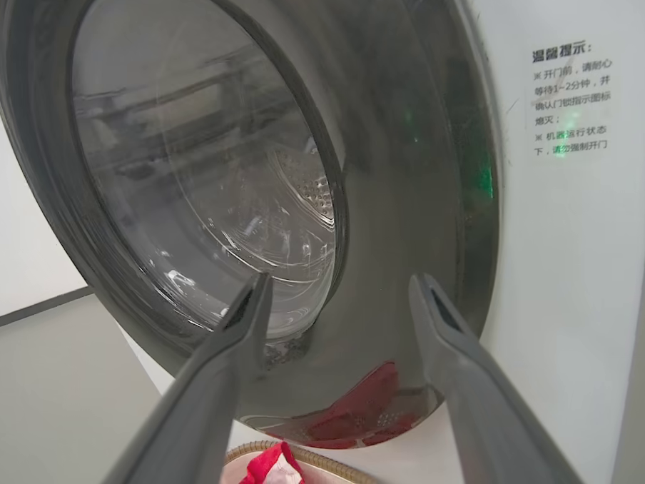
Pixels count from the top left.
Input: How long is the printed notice at column 570, row 86 in reality?
Output: 5.0 centimeters.
Input: Please report the distance between the lens and the white washing machine at column 345, row 129.
Output: 17.3 centimeters.
